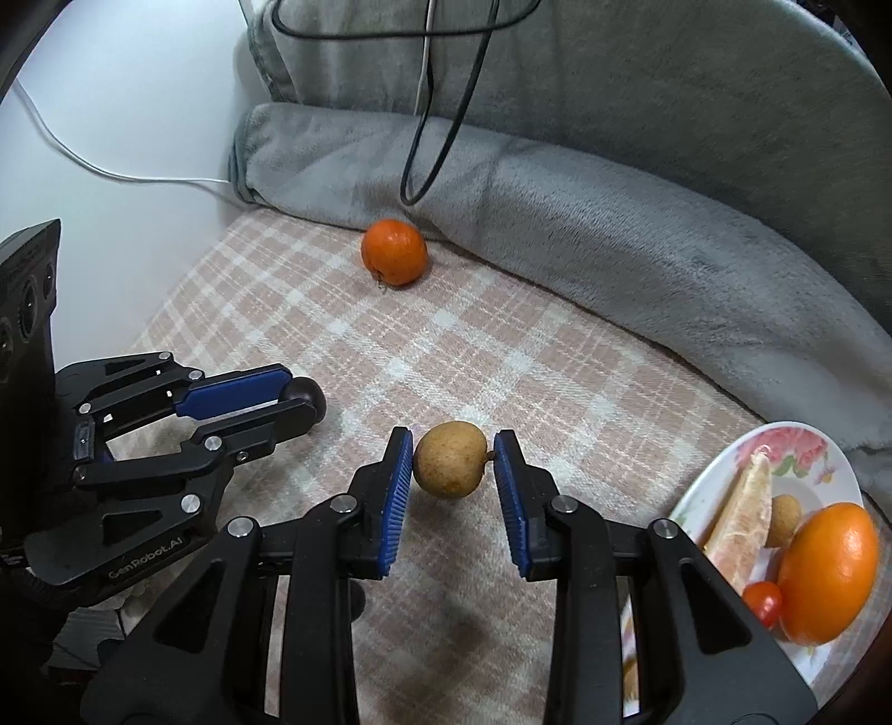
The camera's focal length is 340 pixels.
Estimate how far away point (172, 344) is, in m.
0.220
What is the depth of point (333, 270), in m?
0.224
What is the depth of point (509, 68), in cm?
14.0
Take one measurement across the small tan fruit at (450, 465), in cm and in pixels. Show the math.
True size: about 2.8 cm
Edges: (450, 421), (450, 498)
Size in the image = 498 - 421 = 77 px
